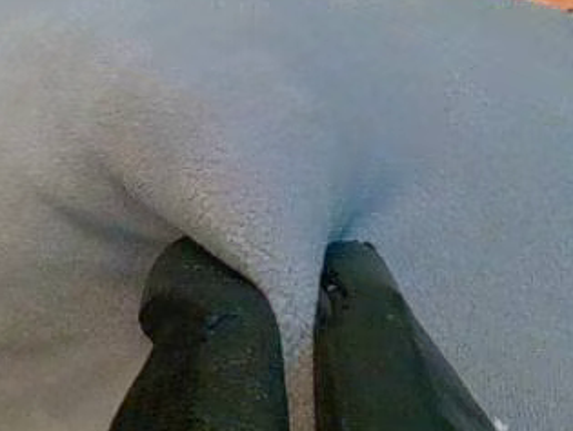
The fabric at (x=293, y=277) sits 7.9 cm from the camera.
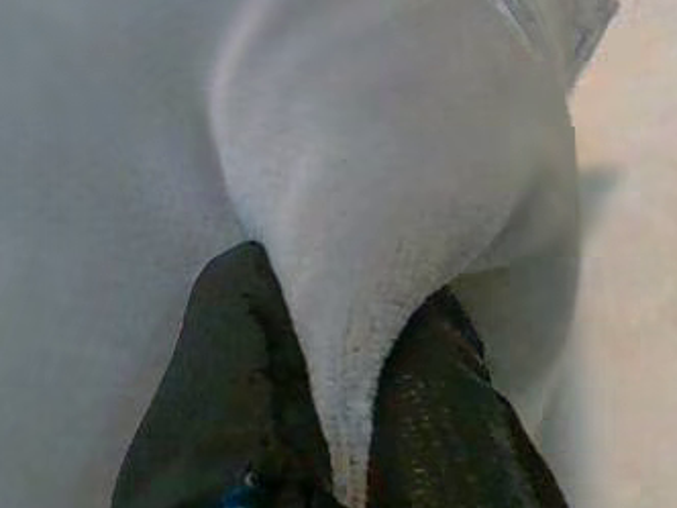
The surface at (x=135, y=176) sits 10.6 cm from the camera.
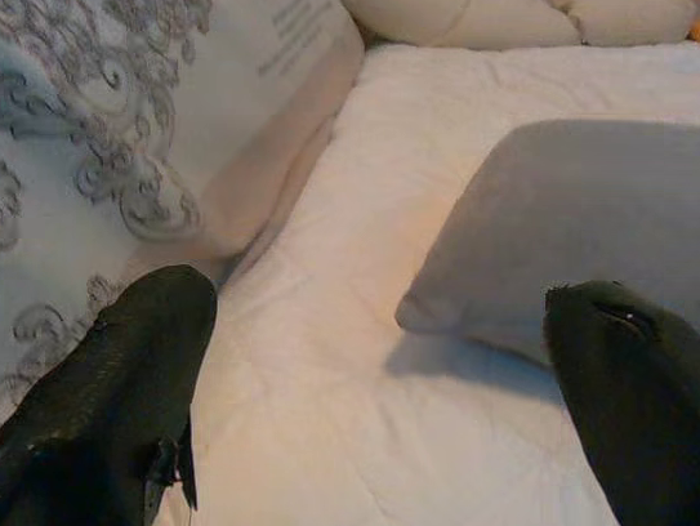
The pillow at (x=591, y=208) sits 32.7 cm from the camera.
